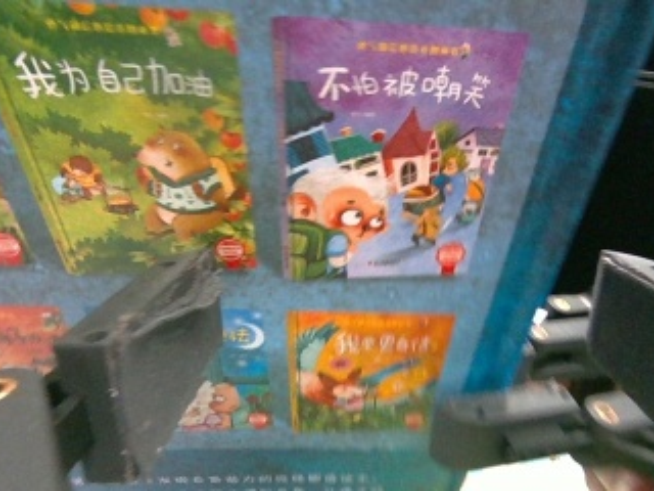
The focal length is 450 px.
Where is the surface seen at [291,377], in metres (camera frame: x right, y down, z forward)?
(-0.011, 0.043, 0.146)

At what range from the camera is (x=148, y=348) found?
7.2 cm

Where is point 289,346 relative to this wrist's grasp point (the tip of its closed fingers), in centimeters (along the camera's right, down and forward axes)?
(-3.0, 2.4, 2.7)

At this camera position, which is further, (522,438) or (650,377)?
(522,438)

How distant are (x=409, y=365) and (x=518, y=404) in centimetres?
3.4

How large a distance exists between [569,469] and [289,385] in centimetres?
25.2

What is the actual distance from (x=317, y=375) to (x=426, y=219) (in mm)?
64

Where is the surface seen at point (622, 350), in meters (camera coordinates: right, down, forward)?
(0.061, 0.022, 0.087)

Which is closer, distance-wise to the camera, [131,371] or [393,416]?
[131,371]

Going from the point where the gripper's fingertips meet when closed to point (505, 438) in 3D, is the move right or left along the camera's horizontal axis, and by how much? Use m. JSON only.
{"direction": "right", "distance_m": 0.033}

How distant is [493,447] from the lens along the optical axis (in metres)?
0.126

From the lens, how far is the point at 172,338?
0.078 metres

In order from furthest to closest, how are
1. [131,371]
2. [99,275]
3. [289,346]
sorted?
[289,346] → [99,275] → [131,371]

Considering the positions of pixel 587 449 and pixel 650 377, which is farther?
pixel 587 449

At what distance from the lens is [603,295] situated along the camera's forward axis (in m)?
0.091

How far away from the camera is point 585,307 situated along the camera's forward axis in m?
0.167

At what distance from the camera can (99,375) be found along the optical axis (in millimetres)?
65

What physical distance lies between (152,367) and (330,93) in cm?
6.6

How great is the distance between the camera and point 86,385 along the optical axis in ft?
0.215

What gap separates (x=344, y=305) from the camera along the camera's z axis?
0.131 m

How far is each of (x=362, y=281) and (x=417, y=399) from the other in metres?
0.051

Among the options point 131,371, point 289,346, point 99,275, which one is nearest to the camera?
point 131,371

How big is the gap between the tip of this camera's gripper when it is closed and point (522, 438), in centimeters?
6.3

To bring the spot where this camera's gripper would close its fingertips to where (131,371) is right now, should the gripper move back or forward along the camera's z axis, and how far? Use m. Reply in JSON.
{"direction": "back", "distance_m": 0.044}

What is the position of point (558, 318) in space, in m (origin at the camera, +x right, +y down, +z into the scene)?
(0.091, 0.028, 0.166)

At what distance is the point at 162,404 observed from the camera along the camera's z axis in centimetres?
7.6
